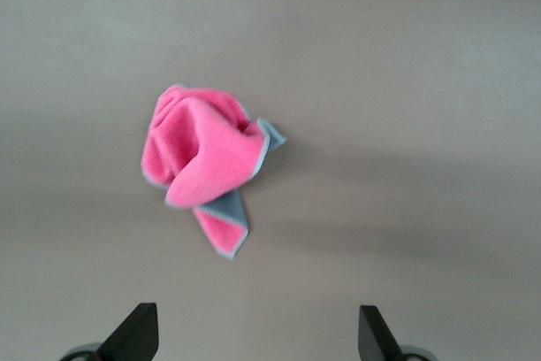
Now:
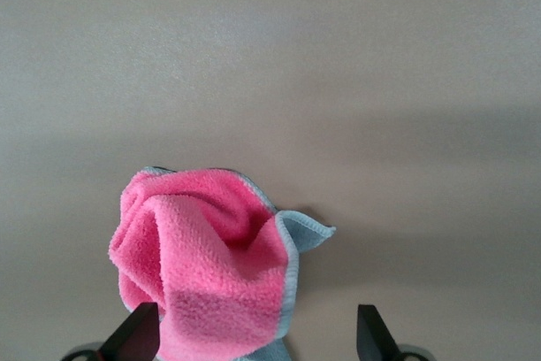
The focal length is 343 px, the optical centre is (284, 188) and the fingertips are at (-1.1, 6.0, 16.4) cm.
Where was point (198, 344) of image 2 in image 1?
[212, 172]
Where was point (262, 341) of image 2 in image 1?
[246, 172]
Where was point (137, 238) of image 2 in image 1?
[171, 121]
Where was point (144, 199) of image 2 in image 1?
[180, 99]
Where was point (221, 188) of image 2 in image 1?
[224, 102]
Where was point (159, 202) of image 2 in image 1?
[193, 99]
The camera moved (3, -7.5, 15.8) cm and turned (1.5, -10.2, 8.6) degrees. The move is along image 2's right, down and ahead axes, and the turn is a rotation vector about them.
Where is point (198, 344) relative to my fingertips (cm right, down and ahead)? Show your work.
Match in image 1: (212, 172)
Lens distortion: small
With the camera's turn undone = (212, 172) rotated by (-1.5, 10.2, -8.6) degrees = (273, 187)
Disparity in y = 187 − 344 = -157 px
Pixels from centre = 187 − 188 = -1 px
Depth = (focal length × move down − pixels from centre × move ahead) ÷ disparity = (343 × (-7.5) − (-1) × 15.8) ÷ (-157) = (-2572.5 − (-15.8)) ÷ (-157) = -2556.7 ÷ (-157) = 16.3 cm
Right of the camera = (x − centre x) × depth ÷ focal length = (198 − 284) × 16.3 ÷ 343 = -4.1 cm
Down from the camera = (y − centre y) × depth ÷ focal length = (344 − 188) × 16.3 ÷ 343 = 7.4 cm
Offset = (right, down, depth) − fingertips = (-4.1, 7.4, 16.3) − (-1.1, 6.0, 16.4) = (-3.0, 1.4, -0.1) cm
Between the fingers? maybe
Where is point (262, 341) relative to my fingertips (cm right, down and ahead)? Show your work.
Match in image 1: (246, 172)
Lens distortion: small
With the camera's turn undone = (246, 172) rotated by (-1.5, 10.2, -8.6) degrees = (306, 182)
Disparity in y = 182 − 341 = -159 px
Pixels from centre = 182 − 188 = -6 px
Depth = (focal length × move down − pixels from centre × move ahead) ÷ disparity = (343 × (-7.5) − (-6) × 15.8) ÷ (-159) = (-2572.5 − (-94.8)) ÷ (-159) = -2477.7 ÷ (-159) = 15.6 cm
Right of the camera = (x − centre x) × depth ÷ focal length = (262 − 284) × 15.6 ÷ 343 = -1.0 cm
Down from the camera = (y − centre y) × depth ÷ focal length = (341 − 188) × 15.6 ÷ 343 = 7.0 cm
Offset = (right, down, depth) − fingertips = (-1.0, 7.0, 15.6) − (-1.1, 6.0, 16.4) = (0.1, 1.0, -0.8) cm
Between the fingers? yes
